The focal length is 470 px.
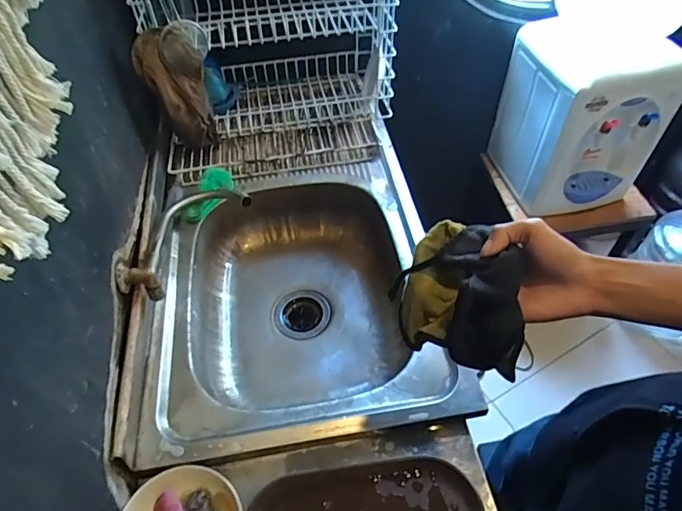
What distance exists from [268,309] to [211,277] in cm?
13.0

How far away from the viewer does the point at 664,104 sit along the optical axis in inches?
43.93

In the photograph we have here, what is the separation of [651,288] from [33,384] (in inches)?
22.42

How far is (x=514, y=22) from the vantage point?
1.199 m

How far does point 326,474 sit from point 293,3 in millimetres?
934

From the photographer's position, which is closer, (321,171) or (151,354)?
(151,354)

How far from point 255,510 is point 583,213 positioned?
3.903ft

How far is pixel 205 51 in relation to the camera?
87.7 cm

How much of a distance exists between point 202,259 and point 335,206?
295 millimetres

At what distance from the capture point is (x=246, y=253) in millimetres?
1005

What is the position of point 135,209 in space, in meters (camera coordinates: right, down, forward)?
(-0.352, -0.079, 0.802)

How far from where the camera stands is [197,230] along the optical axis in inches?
35.10

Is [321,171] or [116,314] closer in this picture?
[116,314]

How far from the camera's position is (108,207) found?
2.245 feet

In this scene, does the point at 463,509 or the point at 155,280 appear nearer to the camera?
the point at 463,509

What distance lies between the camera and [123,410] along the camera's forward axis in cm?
60.9

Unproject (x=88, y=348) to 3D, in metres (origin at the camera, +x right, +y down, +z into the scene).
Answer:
(-0.310, 0.114, 0.576)

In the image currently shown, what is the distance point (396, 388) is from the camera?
695mm

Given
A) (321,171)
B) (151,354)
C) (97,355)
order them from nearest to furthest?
(97,355), (151,354), (321,171)

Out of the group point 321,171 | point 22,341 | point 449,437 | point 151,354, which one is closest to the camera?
point 22,341

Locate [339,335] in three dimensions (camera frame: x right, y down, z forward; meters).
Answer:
(-0.002, 0.154, 0.898)

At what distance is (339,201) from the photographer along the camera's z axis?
1000mm

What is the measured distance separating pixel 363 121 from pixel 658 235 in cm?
108.8
